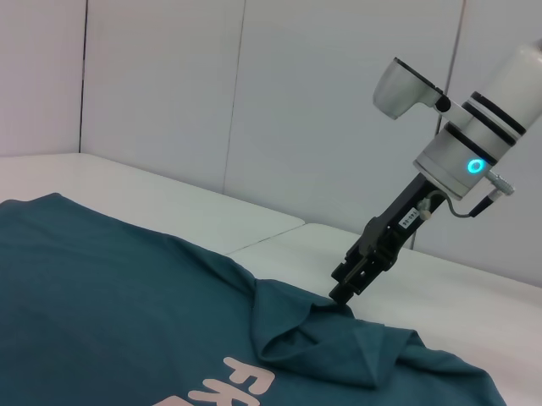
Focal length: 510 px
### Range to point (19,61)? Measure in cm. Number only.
101.9

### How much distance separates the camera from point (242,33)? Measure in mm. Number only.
970

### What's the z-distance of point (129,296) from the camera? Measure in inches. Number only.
20.8

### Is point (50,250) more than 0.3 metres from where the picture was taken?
yep

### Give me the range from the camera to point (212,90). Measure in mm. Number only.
1017

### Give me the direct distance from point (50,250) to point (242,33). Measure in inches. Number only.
22.1

